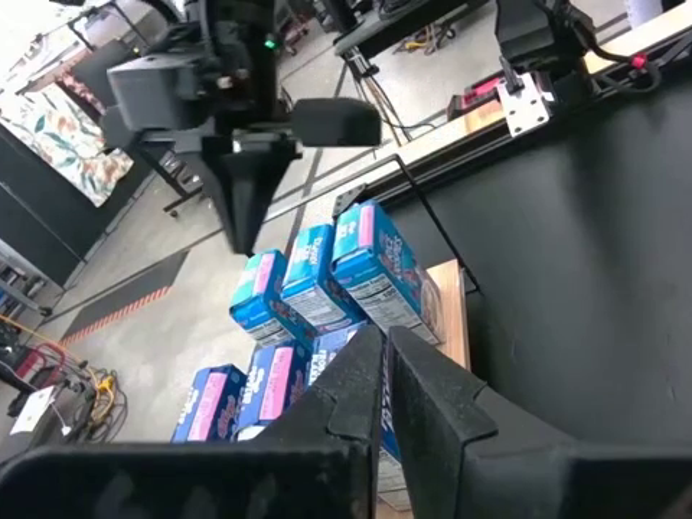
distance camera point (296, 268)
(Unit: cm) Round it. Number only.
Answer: 39
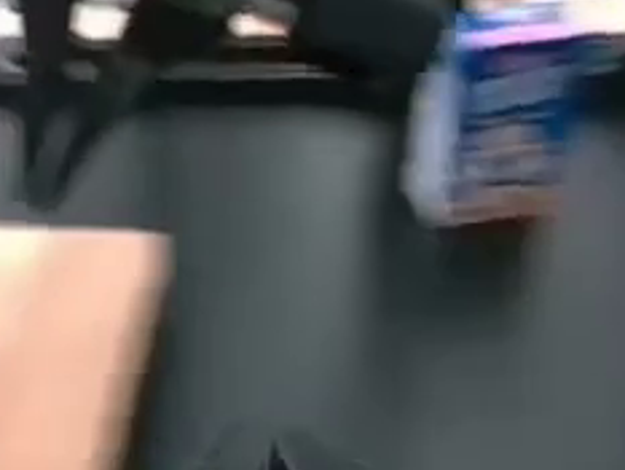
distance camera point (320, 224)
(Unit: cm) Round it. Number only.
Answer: 56
